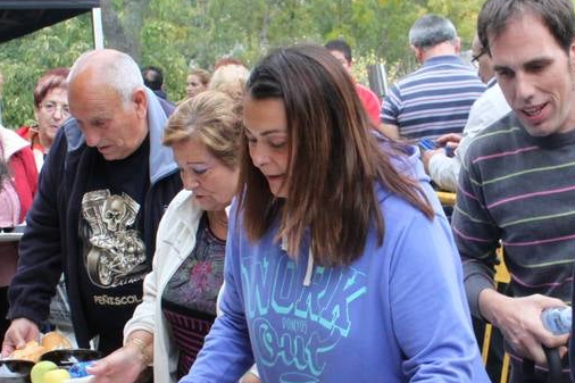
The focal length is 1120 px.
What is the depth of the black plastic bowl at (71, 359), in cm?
369.3
